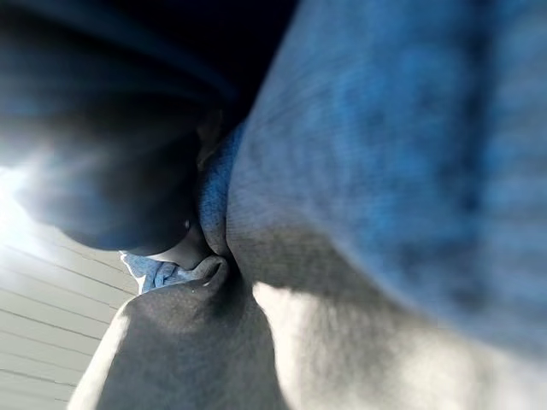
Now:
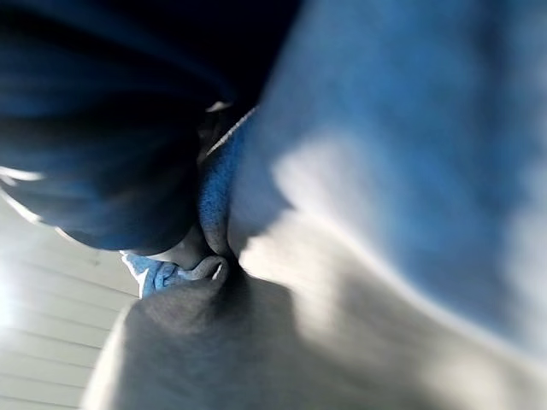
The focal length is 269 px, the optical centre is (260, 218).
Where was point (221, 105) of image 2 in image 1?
on the gripper
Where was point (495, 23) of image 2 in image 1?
on the gripper
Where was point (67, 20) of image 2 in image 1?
on the gripper
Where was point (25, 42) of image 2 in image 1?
on the gripper
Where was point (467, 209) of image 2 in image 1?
out of view
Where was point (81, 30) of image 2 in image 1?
on the gripper
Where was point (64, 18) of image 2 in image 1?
on the gripper
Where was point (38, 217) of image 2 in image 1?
on the gripper
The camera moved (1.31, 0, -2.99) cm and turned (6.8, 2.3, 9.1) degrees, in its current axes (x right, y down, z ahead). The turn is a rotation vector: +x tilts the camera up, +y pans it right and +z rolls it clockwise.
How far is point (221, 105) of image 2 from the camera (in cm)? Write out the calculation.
In image 1: it moves with the camera, so can't triangulate
Depth by eye ~ 6.3 cm
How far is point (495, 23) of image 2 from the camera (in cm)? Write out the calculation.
In image 1: it moves with the camera, so can't triangulate
Depth by eye ~ 4.4 cm
